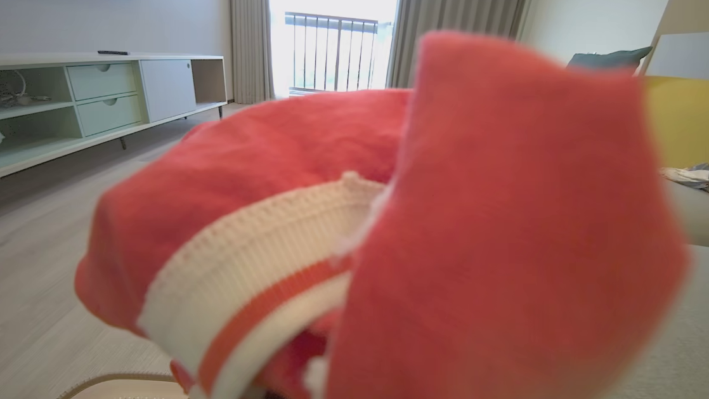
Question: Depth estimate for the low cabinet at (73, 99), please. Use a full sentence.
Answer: The low cabinet at (73, 99) appears at a camera distance of 1269 millimetres.

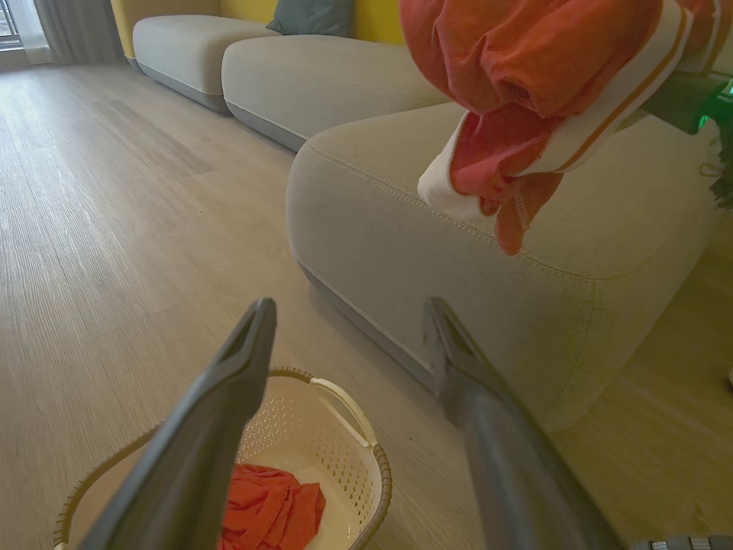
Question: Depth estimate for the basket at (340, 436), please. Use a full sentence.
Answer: The basket at (340, 436) appears at a camera distance of 467 millimetres.

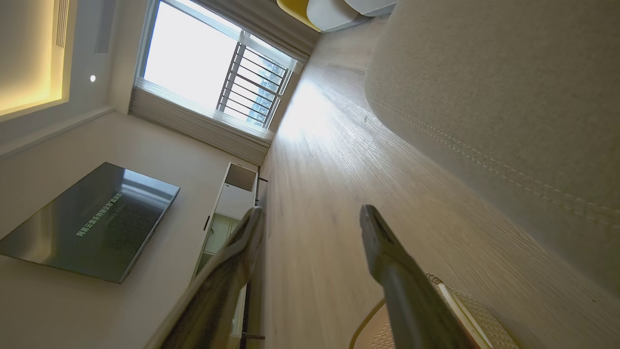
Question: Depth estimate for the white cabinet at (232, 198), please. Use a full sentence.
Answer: The white cabinet at (232, 198) appears at a camera distance of 2273 millimetres.

